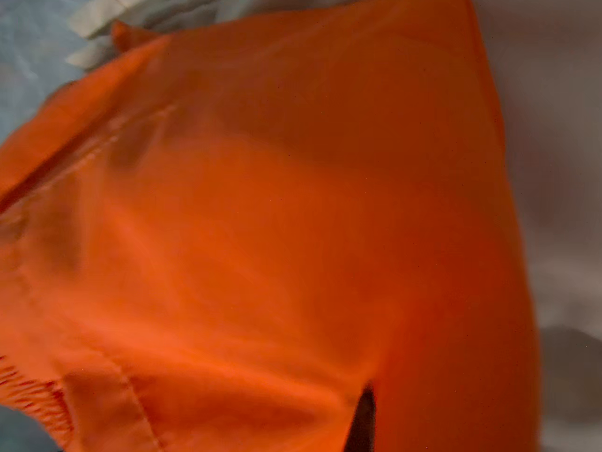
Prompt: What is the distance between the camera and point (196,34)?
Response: Its depth is about 15.3 cm.

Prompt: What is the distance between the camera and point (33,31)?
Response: Its depth is about 22.5 cm.

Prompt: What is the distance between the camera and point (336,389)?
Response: Its depth is about 12.5 cm.

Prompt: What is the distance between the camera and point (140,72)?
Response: Its depth is about 17.3 cm.

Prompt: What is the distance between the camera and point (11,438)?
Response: Its depth is about 34.0 cm.

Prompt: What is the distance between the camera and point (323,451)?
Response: Its depth is about 13.9 cm.

